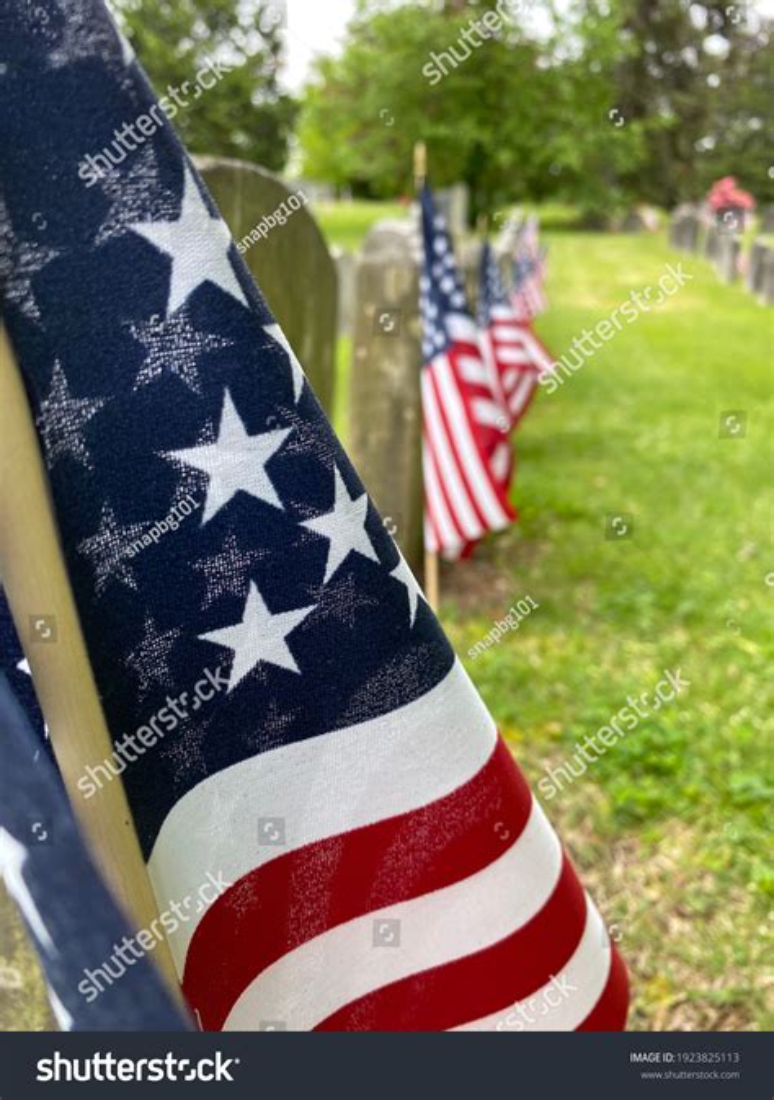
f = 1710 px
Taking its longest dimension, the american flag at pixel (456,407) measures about 49 centimetres.
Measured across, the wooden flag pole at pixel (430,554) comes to 1 centimetre.
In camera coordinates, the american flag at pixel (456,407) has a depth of 228 centimetres.
